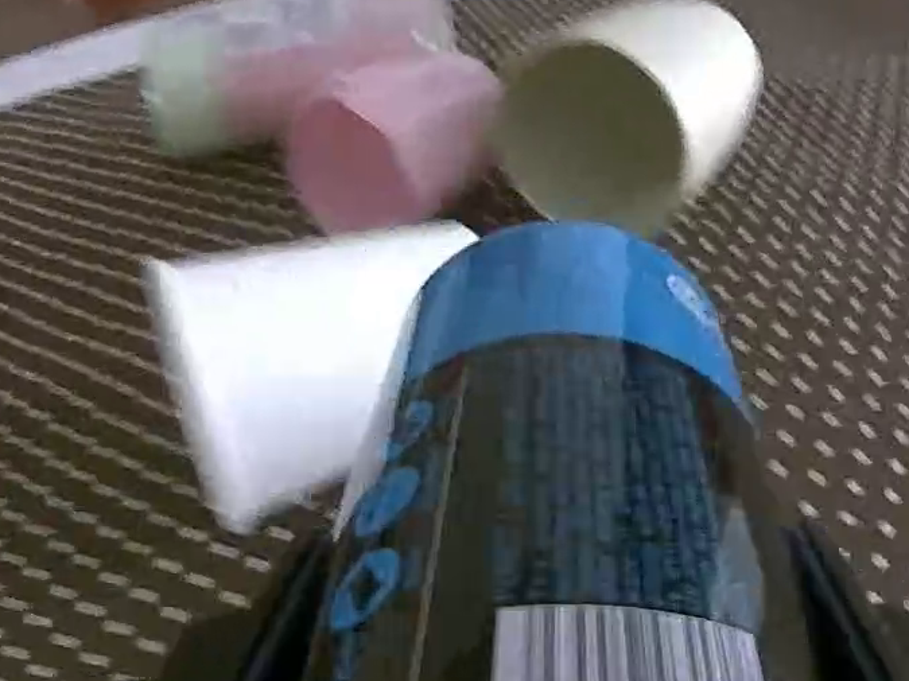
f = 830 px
Input: Turn this picture upside down. Is the pink cup at (395, 135) then on the right or left of the white paper cup at (626, 111)?
Output: Right.
Input: Were the pink cup at (395, 135) swapped with the white paper cup at (626, 111), would the pink cup at (395, 135) move toward the right side of the frame?
Output: Yes.
